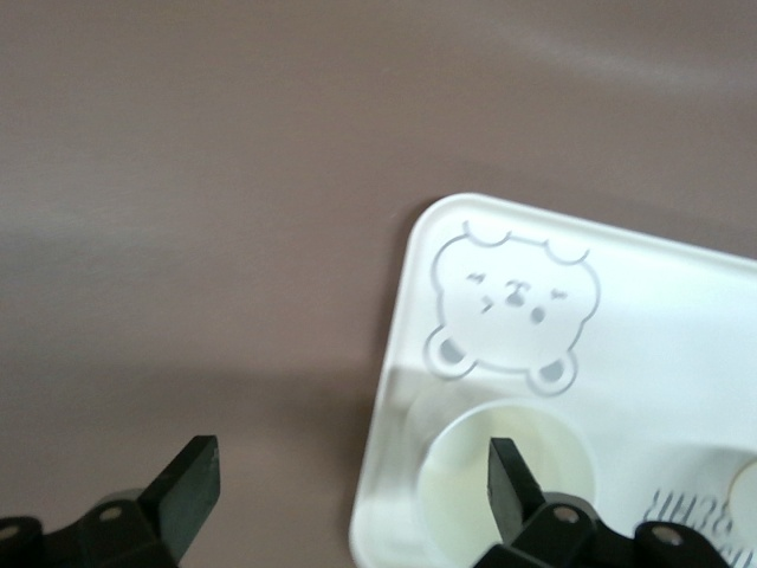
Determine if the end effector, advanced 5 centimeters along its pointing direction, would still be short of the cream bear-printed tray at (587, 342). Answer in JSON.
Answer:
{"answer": true}
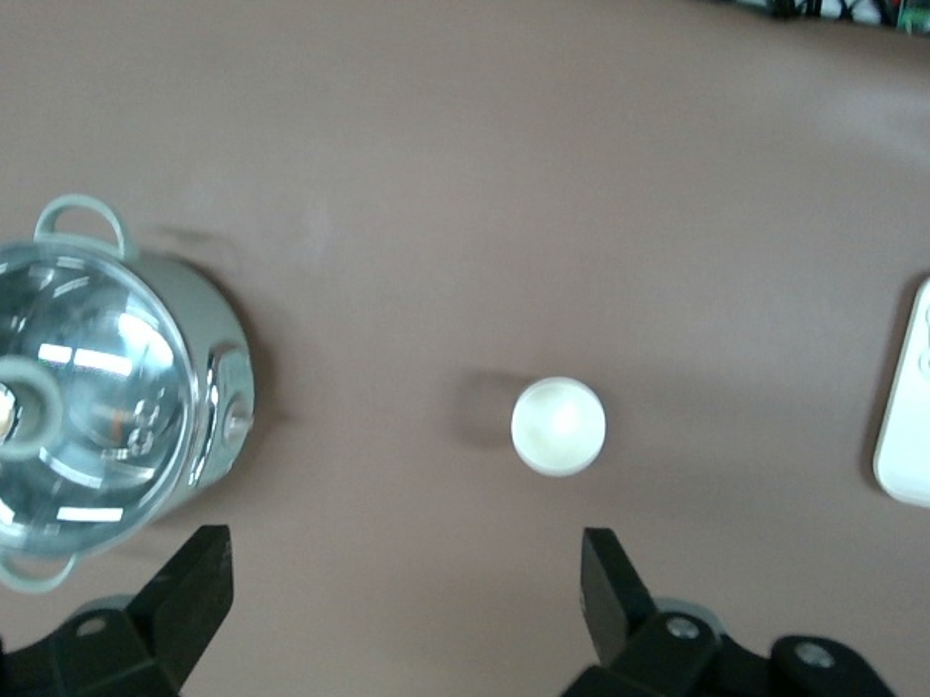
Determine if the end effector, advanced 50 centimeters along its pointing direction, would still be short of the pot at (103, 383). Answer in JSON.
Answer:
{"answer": false}
